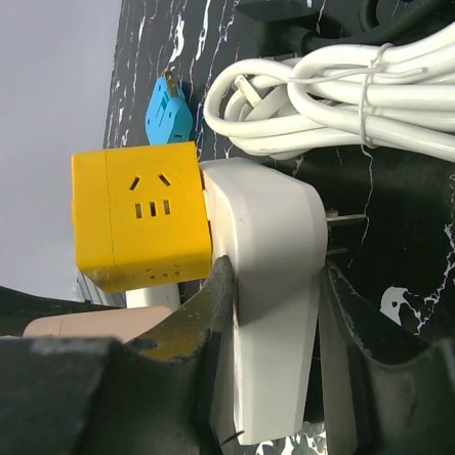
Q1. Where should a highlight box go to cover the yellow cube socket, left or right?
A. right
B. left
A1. B

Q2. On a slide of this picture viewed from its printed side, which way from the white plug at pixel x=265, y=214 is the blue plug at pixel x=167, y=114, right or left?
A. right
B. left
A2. B

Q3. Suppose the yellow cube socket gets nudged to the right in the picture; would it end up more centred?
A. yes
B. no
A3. A

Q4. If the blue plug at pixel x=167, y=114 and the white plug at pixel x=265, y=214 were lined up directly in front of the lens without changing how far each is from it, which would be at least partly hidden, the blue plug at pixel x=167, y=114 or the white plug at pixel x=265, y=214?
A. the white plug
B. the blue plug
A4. B

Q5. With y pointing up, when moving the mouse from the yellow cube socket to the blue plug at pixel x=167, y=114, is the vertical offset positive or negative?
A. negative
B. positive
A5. B

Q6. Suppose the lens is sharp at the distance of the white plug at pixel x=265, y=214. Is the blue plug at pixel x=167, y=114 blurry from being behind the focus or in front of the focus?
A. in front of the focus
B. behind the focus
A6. B

